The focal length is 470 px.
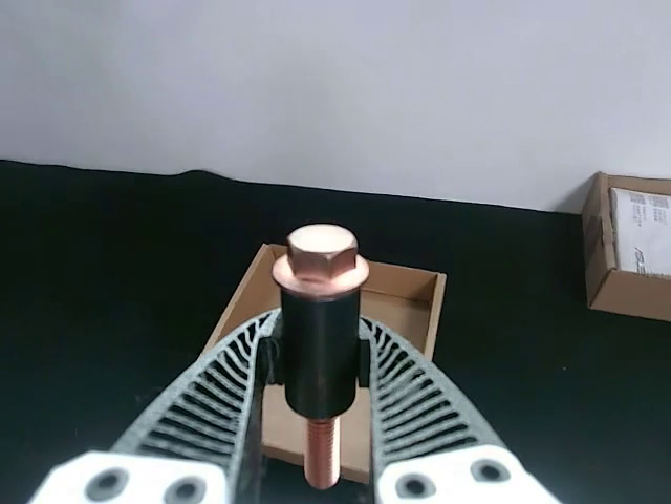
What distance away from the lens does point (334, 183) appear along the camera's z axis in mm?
487

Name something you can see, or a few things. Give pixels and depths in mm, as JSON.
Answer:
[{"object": "dark sleeve", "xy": [316, 316], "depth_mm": 109}]

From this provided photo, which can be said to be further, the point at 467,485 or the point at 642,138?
the point at 642,138

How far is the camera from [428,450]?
0.084 m

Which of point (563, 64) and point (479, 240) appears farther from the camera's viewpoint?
point (479, 240)

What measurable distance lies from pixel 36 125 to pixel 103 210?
129mm

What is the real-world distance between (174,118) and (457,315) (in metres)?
0.332

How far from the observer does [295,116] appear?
0.441 metres

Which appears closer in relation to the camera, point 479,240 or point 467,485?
point 467,485

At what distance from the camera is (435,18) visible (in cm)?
35.0

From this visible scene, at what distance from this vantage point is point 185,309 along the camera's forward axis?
416mm

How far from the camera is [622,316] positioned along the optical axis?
369 mm

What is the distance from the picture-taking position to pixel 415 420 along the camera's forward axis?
3.56 inches

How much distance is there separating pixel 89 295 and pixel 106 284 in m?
0.017

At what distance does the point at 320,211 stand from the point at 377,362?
378 mm

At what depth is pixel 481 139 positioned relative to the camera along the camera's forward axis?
1.345ft

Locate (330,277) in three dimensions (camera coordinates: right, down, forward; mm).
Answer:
(0, 7, 108)

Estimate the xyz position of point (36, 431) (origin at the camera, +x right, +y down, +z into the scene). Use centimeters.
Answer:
(-22.3, 14.0, 36.0)
